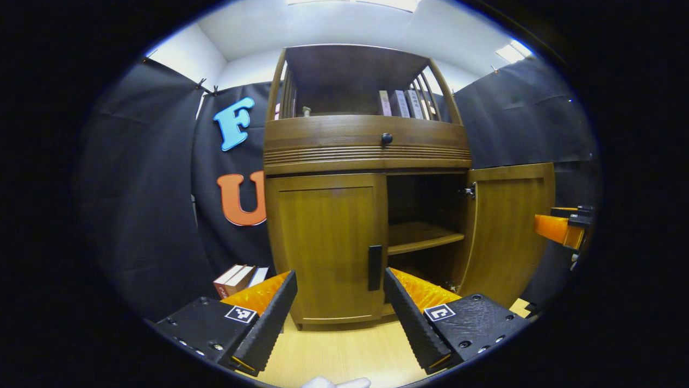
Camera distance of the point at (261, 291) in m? 0.097 meters
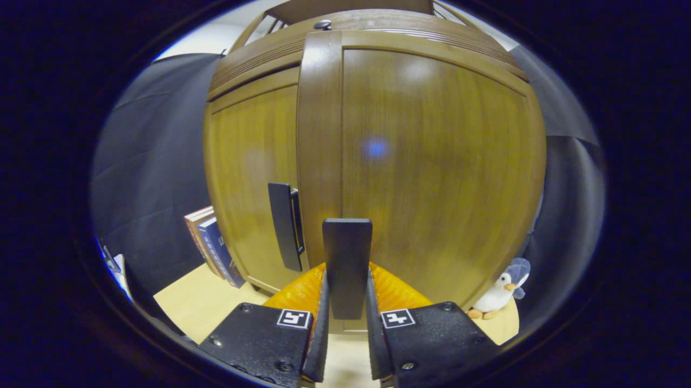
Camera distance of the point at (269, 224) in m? 0.246 meters
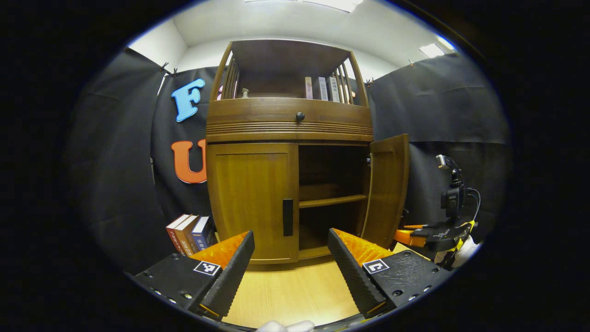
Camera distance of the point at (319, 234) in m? 0.672 meters
